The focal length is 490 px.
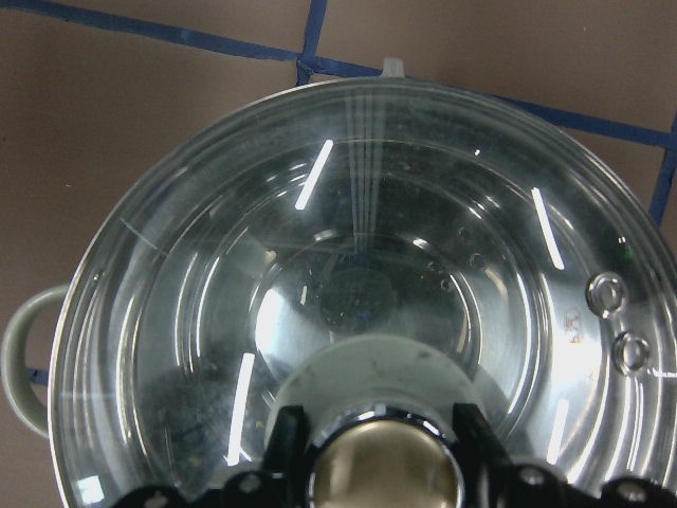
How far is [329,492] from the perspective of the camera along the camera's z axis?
0.124m

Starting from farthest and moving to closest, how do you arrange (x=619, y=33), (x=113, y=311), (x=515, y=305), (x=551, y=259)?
(x=619, y=33), (x=515, y=305), (x=551, y=259), (x=113, y=311)

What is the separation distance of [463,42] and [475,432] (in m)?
0.249

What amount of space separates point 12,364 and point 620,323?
241mm

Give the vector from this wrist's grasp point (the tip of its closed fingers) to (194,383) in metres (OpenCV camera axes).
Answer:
(-0.074, -0.003, 0.049)

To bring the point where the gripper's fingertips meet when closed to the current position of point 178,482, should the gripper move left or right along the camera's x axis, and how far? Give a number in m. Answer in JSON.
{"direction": "left", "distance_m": 0.078}

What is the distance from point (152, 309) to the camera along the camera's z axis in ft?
0.623

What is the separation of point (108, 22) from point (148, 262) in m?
0.202

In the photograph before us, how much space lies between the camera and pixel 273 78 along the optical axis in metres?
0.305

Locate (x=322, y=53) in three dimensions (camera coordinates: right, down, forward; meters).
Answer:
(-0.011, -0.125, 0.304)

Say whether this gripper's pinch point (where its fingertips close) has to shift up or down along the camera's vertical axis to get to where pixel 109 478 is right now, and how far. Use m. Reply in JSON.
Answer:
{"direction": "down", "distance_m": 0.025}

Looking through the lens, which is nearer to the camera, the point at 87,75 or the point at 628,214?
the point at 628,214

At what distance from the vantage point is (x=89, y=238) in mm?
317

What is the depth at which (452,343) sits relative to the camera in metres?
0.283

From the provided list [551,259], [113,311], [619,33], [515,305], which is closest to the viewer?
[113,311]

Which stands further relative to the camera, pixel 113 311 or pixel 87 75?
pixel 87 75

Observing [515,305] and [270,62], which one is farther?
[270,62]

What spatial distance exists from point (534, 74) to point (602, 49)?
4.4 centimetres

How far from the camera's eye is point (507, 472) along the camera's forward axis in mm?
112

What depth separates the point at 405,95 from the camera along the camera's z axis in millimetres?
180

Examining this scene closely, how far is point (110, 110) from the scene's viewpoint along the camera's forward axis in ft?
1.010

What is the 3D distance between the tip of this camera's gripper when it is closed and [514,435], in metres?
0.118

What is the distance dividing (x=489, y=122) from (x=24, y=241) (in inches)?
11.64

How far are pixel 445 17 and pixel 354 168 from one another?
0.162m

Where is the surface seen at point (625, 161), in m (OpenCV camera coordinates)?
(0.181, -0.060, 0.310)

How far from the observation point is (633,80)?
30.5 centimetres

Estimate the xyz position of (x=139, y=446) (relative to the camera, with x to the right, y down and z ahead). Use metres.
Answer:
(-0.077, 0.073, 0.187)
